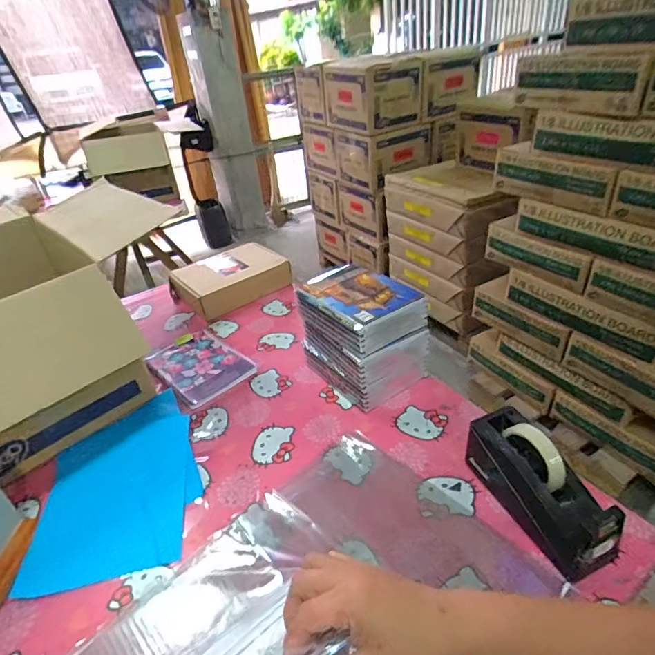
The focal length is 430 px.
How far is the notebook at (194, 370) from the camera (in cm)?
93.9
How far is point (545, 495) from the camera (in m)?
0.531
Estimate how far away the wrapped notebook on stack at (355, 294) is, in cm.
80.3
